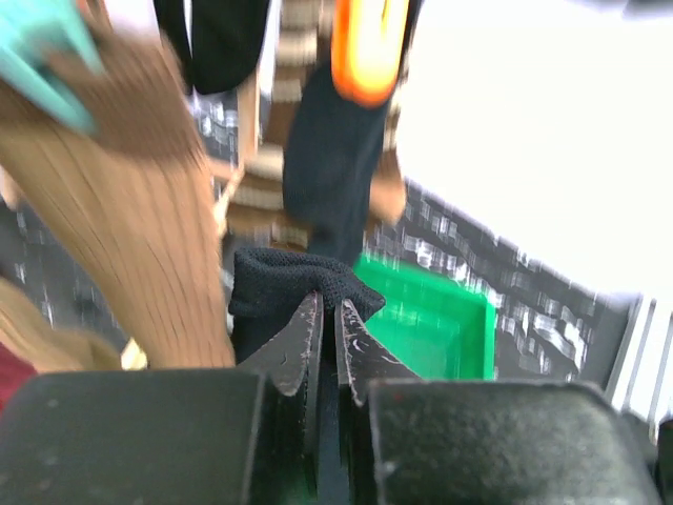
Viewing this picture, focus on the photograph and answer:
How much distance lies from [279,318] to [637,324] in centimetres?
62.3

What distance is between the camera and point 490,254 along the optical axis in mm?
617

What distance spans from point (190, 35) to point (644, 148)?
0.543 meters

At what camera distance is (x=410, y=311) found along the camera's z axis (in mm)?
511

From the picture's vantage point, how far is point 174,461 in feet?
0.098

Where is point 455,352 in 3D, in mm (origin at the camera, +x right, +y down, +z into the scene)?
(142, 117, 493)

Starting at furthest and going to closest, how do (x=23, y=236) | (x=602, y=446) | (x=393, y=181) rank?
(x=23, y=236)
(x=393, y=181)
(x=602, y=446)

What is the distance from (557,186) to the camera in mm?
601

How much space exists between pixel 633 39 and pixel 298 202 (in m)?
0.488

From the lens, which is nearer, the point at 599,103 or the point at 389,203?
the point at 389,203

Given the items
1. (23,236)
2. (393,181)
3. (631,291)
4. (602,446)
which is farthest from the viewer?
(631,291)

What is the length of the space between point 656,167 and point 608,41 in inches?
6.68

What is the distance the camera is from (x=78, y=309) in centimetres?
45.1

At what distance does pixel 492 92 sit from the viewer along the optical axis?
0.589 meters

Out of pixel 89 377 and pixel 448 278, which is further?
pixel 448 278

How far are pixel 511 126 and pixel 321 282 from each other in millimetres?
561

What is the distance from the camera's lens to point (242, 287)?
145 mm

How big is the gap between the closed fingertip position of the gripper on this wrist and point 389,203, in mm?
196

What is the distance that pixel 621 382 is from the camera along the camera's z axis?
50.9 cm

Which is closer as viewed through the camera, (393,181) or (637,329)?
(393,181)

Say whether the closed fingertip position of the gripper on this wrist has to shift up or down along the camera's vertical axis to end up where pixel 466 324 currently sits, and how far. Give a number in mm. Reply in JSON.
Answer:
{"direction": "down", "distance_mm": 64}

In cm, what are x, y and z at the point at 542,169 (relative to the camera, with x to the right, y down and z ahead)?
(30.2, -12.8, 60.2)

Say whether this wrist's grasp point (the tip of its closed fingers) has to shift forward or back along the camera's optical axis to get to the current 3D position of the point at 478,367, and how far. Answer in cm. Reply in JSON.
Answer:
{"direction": "forward", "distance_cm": 28.6}

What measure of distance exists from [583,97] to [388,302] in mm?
367

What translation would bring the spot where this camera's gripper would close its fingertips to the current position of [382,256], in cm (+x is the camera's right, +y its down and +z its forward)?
(6.4, -1.9, 42.9)

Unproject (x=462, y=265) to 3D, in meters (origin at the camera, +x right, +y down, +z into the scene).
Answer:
(0.179, 0.014, 0.592)

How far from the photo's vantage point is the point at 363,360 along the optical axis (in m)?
0.088
